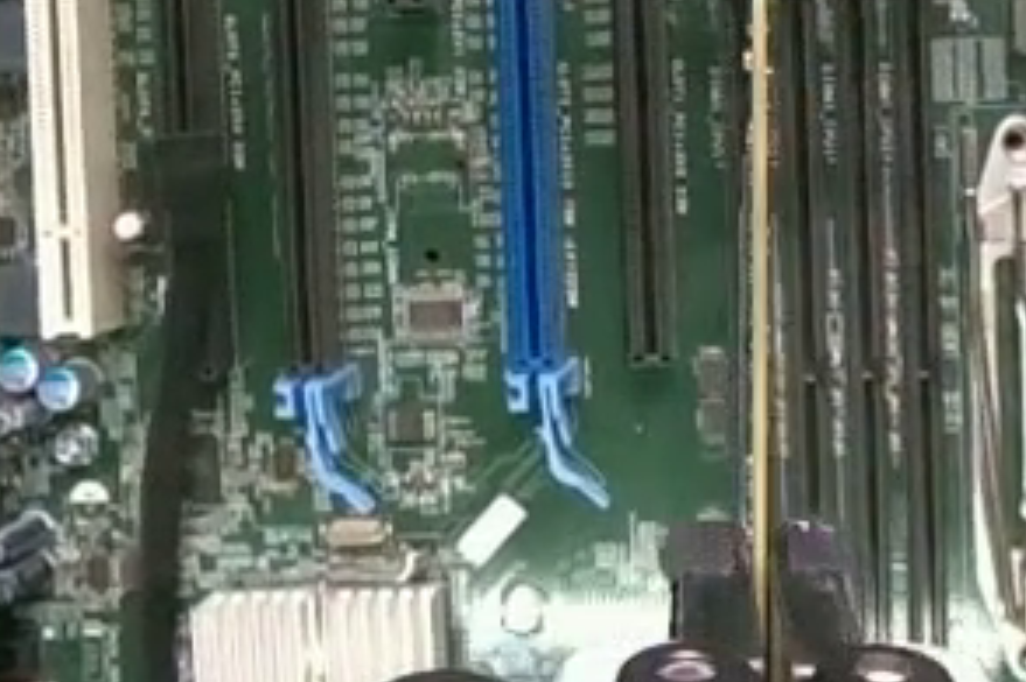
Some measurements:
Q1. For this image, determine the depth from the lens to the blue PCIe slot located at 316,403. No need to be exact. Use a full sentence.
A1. From the viewpoint of this photo, the blue PCIe slot located at 316,403 is 24 cm away.

